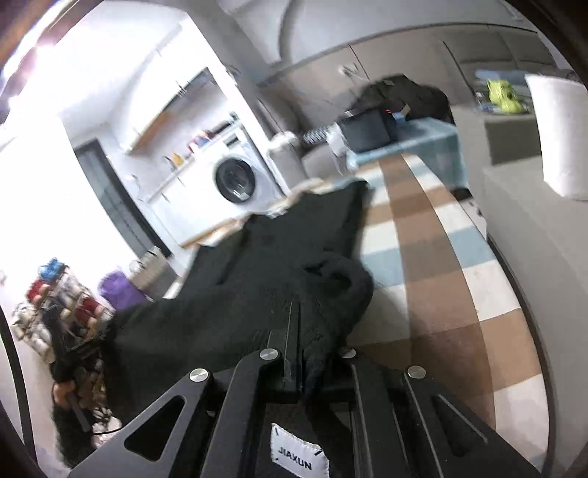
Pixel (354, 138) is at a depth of 100.3cm.
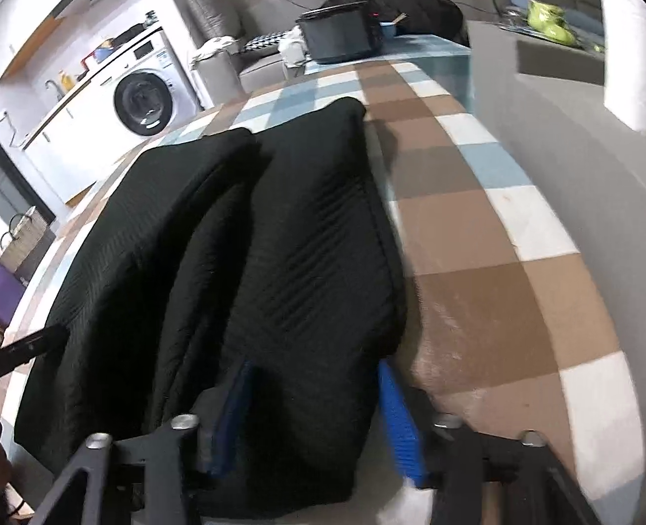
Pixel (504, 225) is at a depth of 16.7cm.
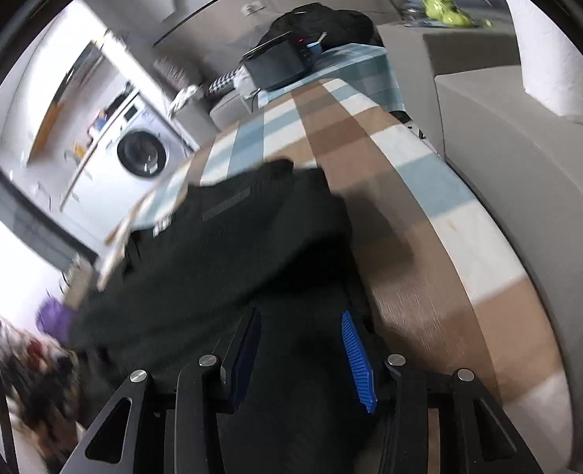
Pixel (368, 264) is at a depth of 15.3cm.
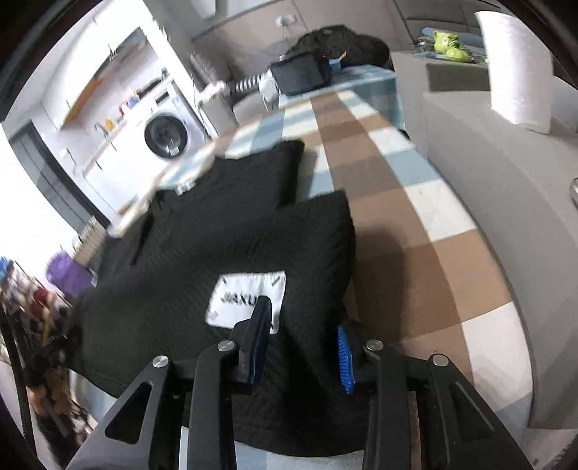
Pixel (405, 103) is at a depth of 65.5cm.
